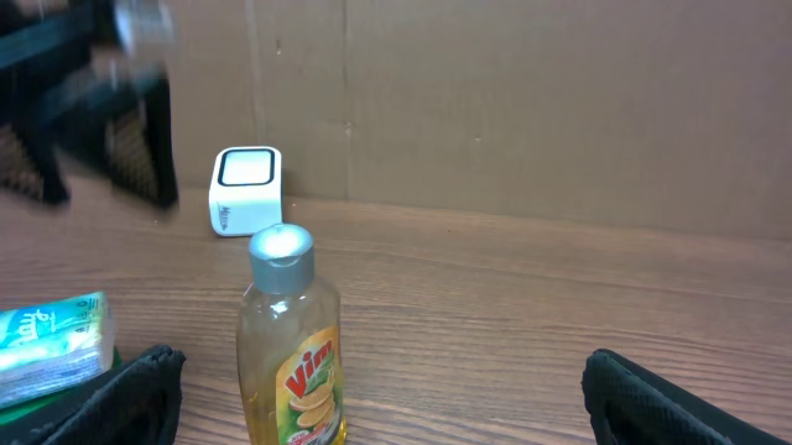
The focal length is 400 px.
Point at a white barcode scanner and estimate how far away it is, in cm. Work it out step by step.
Pixel: (245, 178)
Endpoints: (209, 192), (280, 190)
Size in pixels = √((280 − 209)² + (192 − 190)²) = 71 px
Physical size ≈ 9.0 cm
Distance from the camera = focal length × physical size / size in pixels = 400 × 9.0 / 71 = 50.7 cm
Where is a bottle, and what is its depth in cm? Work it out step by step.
Pixel: (287, 325)
Endpoints: (237, 337), (338, 332)
Size in pixels = √((338 − 237)² + (337 − 332)²) = 101 px
Physical size ≈ 5.3 cm
Distance from the camera = focal length × physical size / size in pixels = 400 × 5.3 / 101 = 21.0 cm
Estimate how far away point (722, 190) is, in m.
0.553
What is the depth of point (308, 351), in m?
0.206
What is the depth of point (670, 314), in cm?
40.9
